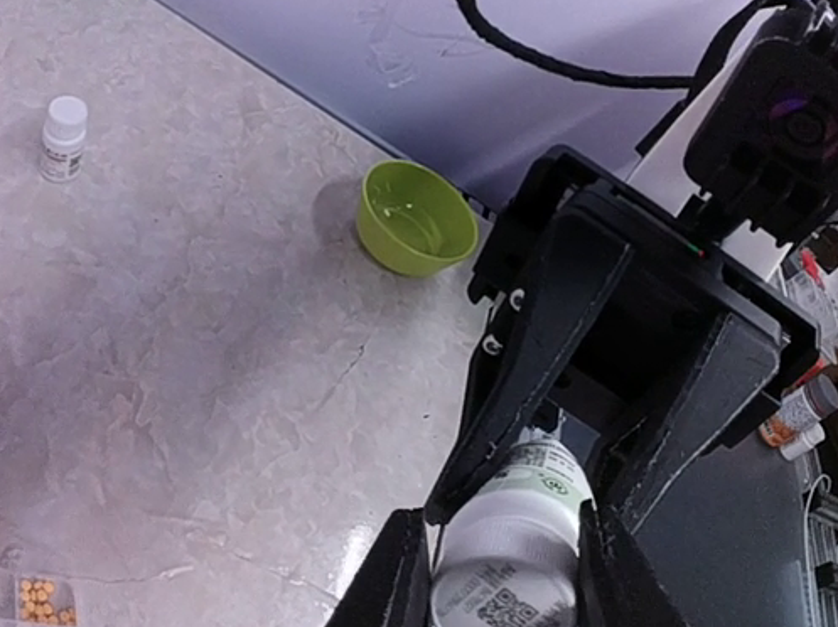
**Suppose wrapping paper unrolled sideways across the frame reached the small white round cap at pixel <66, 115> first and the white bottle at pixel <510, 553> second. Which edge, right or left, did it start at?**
left

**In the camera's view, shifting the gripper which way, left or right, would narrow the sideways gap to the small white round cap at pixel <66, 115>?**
left

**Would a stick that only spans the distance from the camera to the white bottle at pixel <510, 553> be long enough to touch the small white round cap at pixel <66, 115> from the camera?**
no

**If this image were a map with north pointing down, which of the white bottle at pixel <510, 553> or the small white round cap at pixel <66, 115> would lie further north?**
the white bottle

